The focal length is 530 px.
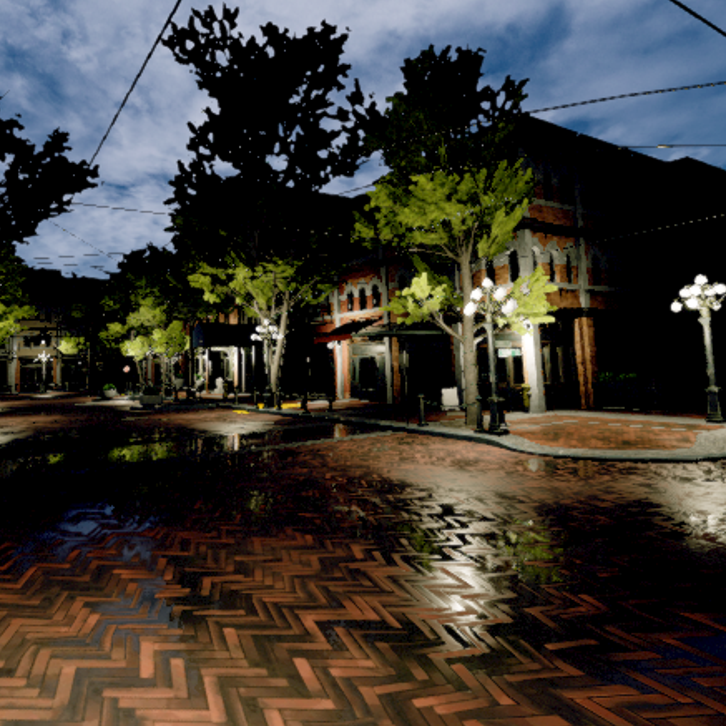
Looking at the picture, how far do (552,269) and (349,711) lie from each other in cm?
1780

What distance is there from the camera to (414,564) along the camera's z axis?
215 inches

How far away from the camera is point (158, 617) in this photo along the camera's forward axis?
14.0 ft

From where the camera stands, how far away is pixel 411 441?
1322 centimetres

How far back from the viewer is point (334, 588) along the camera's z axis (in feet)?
16.0

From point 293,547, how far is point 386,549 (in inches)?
38.7

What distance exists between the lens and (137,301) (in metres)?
35.3

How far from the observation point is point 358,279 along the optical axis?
25.7 metres

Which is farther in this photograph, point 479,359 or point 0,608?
point 479,359

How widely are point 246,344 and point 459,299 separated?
16727 mm

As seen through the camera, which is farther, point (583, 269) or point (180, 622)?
point (583, 269)

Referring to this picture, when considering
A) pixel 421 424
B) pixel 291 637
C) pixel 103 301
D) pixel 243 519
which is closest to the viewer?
pixel 291 637

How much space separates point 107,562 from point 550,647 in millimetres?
4082

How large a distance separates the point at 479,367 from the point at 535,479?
10976mm

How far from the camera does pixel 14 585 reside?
4777 mm

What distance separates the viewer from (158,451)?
484 inches

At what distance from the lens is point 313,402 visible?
24.5 metres

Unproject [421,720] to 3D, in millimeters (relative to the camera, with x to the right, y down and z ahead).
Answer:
(291, 1936, 3208)

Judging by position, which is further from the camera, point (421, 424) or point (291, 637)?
point (421, 424)

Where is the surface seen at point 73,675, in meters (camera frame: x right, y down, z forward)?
(-1.88, 2.01, 3.47)

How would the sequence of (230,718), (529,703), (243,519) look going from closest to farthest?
(230,718) → (529,703) → (243,519)

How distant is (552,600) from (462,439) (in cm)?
849

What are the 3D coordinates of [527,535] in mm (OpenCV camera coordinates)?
(1759, 1858, 6354)
